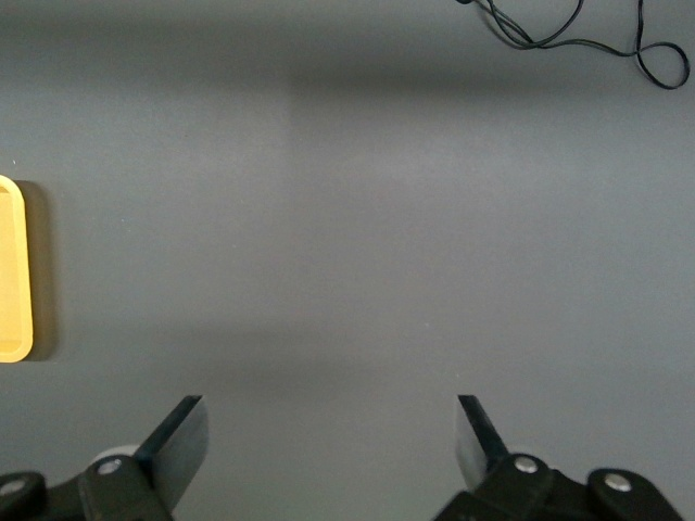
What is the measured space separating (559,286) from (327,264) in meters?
0.326

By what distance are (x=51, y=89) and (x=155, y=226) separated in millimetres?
235

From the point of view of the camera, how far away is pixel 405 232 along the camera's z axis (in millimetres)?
583

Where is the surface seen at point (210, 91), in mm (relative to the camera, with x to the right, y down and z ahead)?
(-192, -233, 571)

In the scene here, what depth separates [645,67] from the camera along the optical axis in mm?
548

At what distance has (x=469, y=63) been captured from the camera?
556 mm

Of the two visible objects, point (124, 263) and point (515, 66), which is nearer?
point (515, 66)

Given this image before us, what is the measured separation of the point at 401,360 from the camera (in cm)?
60.3

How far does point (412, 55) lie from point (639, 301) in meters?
0.461

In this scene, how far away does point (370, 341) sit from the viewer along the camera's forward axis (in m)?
0.602

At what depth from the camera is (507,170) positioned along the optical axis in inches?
22.39

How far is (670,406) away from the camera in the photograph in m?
0.596

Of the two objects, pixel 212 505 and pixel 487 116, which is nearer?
pixel 487 116

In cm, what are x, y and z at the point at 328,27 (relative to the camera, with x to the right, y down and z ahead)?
(-2.9, -31.3, 55.7)

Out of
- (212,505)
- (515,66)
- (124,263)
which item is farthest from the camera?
(212,505)

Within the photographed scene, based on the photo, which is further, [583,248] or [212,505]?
[212,505]

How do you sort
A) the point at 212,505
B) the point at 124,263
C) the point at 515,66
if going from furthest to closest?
1. the point at 212,505
2. the point at 124,263
3. the point at 515,66

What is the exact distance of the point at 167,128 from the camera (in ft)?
1.899

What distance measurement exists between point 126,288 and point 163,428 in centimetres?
54.9

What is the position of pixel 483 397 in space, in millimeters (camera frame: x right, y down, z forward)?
(193, 196, 604)

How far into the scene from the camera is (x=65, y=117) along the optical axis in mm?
582

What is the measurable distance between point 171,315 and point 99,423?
20.8cm

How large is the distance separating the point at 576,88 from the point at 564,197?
0.144 metres
